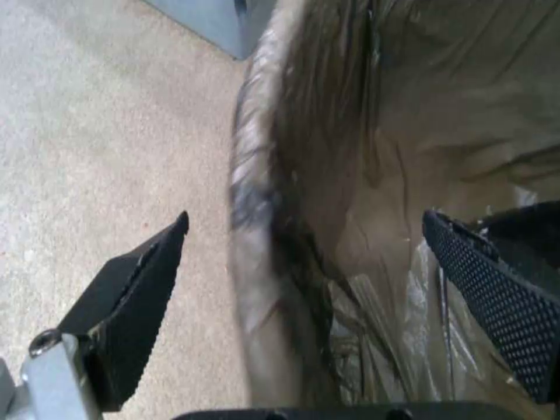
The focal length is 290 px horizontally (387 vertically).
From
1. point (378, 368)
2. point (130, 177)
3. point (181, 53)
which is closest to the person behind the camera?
point (378, 368)

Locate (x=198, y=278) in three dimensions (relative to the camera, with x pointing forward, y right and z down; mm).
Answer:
(326, -92, 54)

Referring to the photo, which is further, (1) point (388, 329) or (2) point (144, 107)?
(2) point (144, 107)

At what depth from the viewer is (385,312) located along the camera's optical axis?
0.296 metres

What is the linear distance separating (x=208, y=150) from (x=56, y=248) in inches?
7.86

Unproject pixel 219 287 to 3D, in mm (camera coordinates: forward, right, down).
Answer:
(322, -68, 62)

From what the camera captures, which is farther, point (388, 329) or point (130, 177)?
point (130, 177)

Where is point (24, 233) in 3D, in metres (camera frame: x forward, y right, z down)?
(0.344, -0.310, 0.017)

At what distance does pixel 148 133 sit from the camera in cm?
38.9

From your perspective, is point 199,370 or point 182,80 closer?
point 199,370

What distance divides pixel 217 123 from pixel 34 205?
240mm

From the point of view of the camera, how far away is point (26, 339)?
30.9cm

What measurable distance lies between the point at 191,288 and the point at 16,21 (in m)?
0.456

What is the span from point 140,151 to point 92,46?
0.587 feet

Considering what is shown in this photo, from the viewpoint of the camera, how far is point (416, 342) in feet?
0.941

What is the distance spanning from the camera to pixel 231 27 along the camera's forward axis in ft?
1.288

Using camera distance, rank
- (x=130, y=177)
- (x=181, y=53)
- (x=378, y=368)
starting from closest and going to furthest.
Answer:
(x=378, y=368), (x=130, y=177), (x=181, y=53)

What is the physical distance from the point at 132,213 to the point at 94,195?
54mm

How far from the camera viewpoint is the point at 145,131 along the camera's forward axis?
1.277 feet

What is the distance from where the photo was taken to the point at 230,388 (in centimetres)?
28.9

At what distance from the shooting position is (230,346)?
30.2cm

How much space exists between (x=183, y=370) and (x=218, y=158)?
7.63 inches

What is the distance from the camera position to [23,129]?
0.388m
